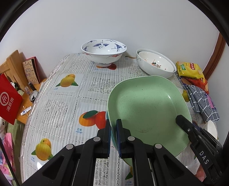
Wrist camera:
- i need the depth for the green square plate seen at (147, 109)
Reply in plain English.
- The range from the camera to the green square plate seen at (147, 109) is 14.8 centimeters.
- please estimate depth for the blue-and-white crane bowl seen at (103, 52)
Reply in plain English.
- The distance between the lens and the blue-and-white crane bowl seen at (103, 52) is 37.3 centimeters.
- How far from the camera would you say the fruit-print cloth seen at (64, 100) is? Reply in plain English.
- The fruit-print cloth seen at (64, 100) is at a depth of 23.4 centimeters.
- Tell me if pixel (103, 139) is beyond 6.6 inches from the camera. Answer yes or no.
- No
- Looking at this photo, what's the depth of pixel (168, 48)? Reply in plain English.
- Pixel (168, 48) lies at roughly 35.0 centimeters from the camera.
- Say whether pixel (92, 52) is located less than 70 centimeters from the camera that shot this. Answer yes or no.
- Yes
